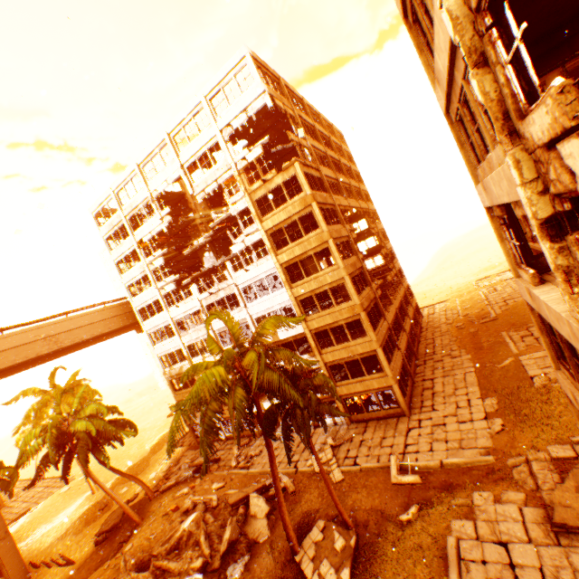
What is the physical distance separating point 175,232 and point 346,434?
1118 inches

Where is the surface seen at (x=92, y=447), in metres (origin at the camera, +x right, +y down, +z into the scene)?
(-17.03, 13.67, 25.06)

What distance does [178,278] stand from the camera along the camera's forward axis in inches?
1171

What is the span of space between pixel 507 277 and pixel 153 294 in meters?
49.3

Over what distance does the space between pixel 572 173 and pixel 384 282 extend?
35751 mm

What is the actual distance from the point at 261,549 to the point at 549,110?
20.9 meters

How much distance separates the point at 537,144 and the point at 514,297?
39503 mm

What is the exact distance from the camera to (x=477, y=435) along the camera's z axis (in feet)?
56.9

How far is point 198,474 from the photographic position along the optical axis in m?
26.7

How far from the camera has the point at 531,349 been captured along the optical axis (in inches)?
904

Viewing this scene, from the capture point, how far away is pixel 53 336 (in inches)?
1142

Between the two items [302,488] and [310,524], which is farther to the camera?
[302,488]

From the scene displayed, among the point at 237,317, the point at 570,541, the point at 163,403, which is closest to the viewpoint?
the point at 570,541

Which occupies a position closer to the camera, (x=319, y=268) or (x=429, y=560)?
(x=429, y=560)

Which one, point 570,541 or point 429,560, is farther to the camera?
point 429,560

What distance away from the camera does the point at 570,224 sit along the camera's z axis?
4.19m

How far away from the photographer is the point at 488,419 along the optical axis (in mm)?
18156

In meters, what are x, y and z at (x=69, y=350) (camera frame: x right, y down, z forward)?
(-26.73, 7.41, 35.12)

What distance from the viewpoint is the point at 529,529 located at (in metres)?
10.8

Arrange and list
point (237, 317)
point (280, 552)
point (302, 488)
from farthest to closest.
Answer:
point (237, 317) > point (302, 488) > point (280, 552)

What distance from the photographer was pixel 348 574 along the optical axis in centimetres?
1232

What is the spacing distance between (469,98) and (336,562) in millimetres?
17812

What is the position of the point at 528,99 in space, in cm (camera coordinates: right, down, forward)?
(326, -259, 395)
